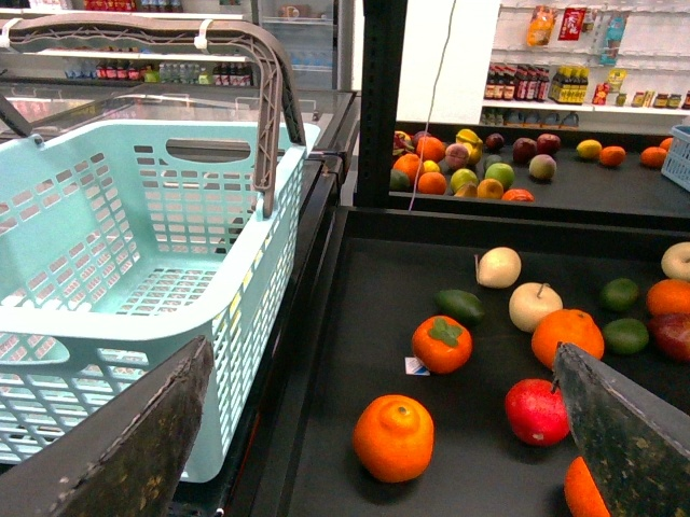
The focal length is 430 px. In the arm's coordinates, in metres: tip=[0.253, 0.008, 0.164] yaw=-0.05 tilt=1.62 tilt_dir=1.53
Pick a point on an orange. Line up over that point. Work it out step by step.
Orange: at (394, 437)
Where the gripper would land: below the image
Error right in the image ≈ 0.054 m
Error up in the image ≈ 0.238 m
Image right, in the arm's axes = (cos(yaw), sin(yaw)) = (cos(-0.05), sin(-0.05)) = (0.999, -0.050)
Image up, in the arm's axes = (-sin(yaw), cos(yaw)) = (0.050, 0.999)
Move = error right · image right + error up · image up = 0.054 · (0.999, -0.050) + 0.238 · (0.050, 0.999) = (0.066, 0.235) m
Goal = tip + move = (0.253, 0.008) + (0.066, 0.235) = (0.319, 0.243) m
Length of the move = √(0.066² + 0.235²) = 0.244 m
Already lined up (within 0.02 m)? 0.244 ≥ 0.02, so no
